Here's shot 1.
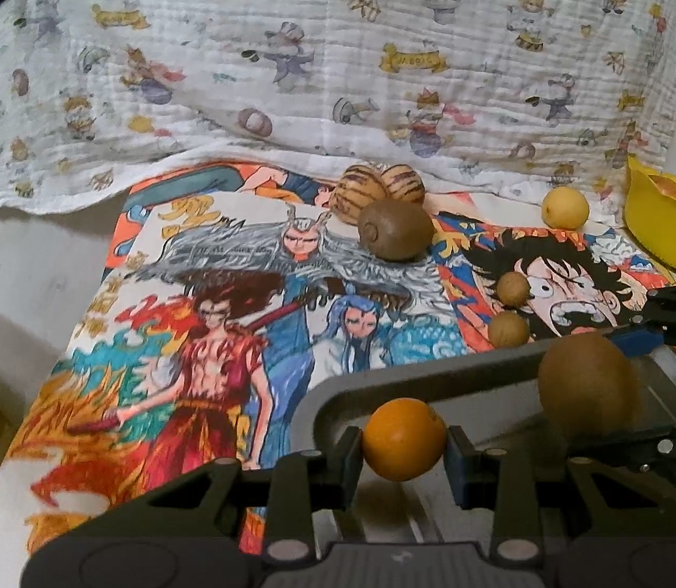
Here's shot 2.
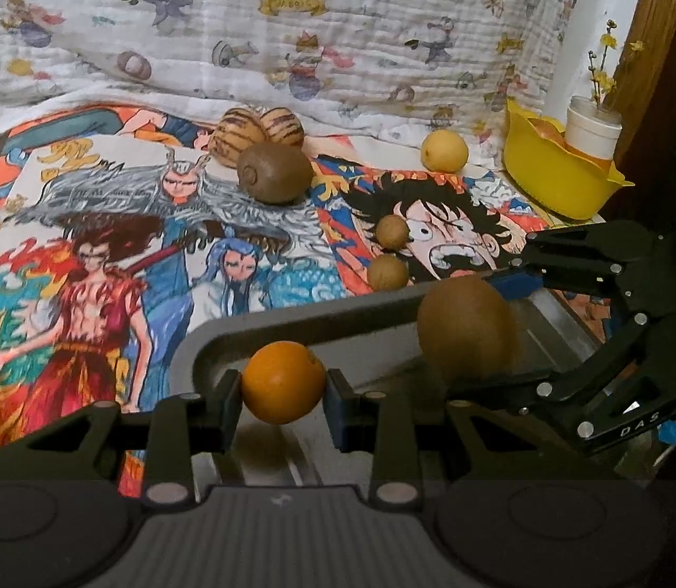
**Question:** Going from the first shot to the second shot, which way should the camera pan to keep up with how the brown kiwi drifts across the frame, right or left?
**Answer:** left

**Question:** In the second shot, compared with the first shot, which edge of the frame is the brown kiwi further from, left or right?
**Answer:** right

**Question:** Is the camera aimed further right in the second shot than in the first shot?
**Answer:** yes

